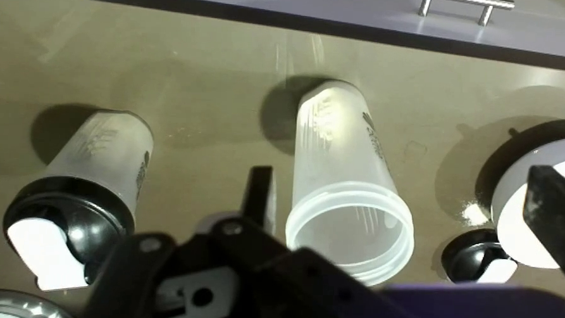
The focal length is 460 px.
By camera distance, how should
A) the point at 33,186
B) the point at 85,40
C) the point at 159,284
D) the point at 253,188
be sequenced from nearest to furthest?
1. the point at 159,284
2. the point at 253,188
3. the point at 33,186
4. the point at 85,40

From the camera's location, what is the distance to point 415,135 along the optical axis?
498 mm

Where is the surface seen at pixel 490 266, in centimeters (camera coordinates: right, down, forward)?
(26.1, 13.4, 57.1)

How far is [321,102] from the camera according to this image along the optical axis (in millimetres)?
443

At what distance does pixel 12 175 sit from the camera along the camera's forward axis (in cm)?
54.3

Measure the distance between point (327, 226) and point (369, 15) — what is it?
0.831 feet

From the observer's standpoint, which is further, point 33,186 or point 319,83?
point 319,83

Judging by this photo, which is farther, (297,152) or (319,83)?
(319,83)

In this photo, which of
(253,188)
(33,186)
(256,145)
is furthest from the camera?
(256,145)

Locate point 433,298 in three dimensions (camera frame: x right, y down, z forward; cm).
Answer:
(3.1, 2.8, 9.4)

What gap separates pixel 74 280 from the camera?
1.244ft

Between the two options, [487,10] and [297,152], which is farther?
[487,10]

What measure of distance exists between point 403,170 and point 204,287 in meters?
0.439

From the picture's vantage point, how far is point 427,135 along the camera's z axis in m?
0.497

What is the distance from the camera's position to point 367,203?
318mm

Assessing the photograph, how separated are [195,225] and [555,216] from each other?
1.597 feet

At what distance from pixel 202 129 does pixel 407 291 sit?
1.387ft

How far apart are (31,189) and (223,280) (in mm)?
318

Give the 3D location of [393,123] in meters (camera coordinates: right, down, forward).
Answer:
(0.119, -0.038, 0.490)

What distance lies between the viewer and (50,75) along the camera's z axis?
46.7cm

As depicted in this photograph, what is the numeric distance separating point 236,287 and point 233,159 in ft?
1.343

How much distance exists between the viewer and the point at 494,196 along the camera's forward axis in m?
0.509

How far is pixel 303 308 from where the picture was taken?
0.281 ft
